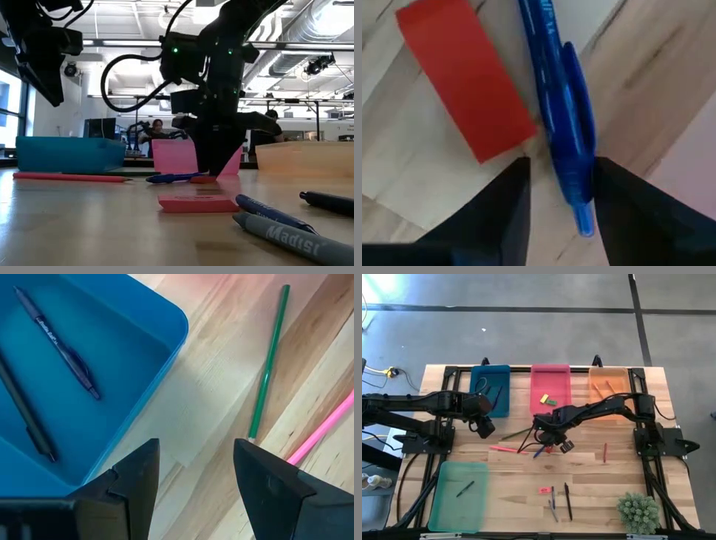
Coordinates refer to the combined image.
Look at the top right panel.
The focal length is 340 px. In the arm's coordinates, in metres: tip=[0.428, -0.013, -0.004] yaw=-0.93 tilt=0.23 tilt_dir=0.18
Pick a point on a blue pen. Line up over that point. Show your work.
Blue pen: at (546, 48)
Where the gripper would land: (566, 172)
Error right in the picture ~ -0.008 m
Error up in the picture ~ 0.038 m
Picture right, in the arm's axes = (cos(yaw), sin(yaw)) = (cos(-0.93), sin(-0.93)) = (0.598, -0.802)
Picture up, in the arm's axes = (-sin(yaw), cos(yaw)) = (0.802, 0.598)
Move = error right * picture right + error up * picture up = -0.008 * (0.598, -0.802) + 0.038 * (0.802, 0.598) = (0.026, 0.029) m
New position = tip + move = (0.428, -0.013) + (0.026, 0.029) = (0.454, 0.016) m
Length of the move = sqrt(0.026**2 + 0.029**2) = 0.039 m
Lined up before the move (within 0.02 m)? 0.039 >= 0.02, so no
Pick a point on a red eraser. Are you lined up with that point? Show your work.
Red eraser: at (466, 70)
Where the gripper would land: (566, 172)
Error right in the picture ~ -0.030 m
Error up in the picture ~ 0.031 m
Picture right, in the arm's axes = (cos(yaw), sin(yaw)) = (cos(-0.93), sin(-0.93)) = (0.598, -0.802)
Picture up, in the arm's axes = (-sin(yaw), cos(yaw)) = (0.802, 0.598)
Move = error right * picture right + error up * picture up = -0.030 * (0.598, -0.802) + 0.031 * (0.802, 0.598) = (0.007, 0.043) m
New position = tip + move = (0.428, -0.013) + (0.007, 0.043) = (0.435, 0.030) m
Length of the move = sqrt(0.007**2 + 0.043**2) = 0.044 m
Lined up (within 0.02 m)? 0.044 >= 0.02, so no
